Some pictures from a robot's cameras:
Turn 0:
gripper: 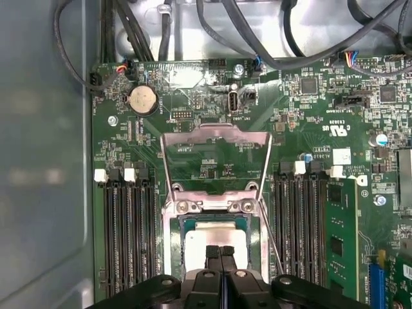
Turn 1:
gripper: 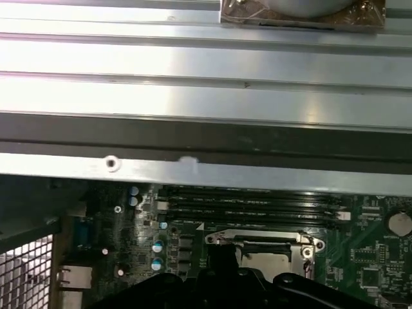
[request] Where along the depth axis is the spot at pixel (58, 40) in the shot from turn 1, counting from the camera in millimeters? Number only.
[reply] 254
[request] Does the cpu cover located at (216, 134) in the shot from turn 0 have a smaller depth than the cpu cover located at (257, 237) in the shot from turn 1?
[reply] yes
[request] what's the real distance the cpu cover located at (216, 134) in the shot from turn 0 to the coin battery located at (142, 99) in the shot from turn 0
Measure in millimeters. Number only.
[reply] 59
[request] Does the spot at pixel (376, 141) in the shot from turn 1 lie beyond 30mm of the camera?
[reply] yes
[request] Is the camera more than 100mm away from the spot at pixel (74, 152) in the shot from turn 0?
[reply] yes
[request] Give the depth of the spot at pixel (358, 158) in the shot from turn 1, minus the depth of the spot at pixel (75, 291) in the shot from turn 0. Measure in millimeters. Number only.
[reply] -94
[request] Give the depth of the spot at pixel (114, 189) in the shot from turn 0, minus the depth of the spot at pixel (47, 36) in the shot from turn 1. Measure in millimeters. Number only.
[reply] -68
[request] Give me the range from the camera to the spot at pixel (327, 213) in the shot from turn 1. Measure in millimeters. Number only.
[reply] 215
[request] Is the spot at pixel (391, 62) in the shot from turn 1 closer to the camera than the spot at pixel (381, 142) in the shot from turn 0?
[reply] no
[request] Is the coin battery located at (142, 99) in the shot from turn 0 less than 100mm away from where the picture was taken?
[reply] no
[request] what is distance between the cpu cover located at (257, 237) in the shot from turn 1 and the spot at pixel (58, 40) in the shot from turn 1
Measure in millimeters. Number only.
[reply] 269
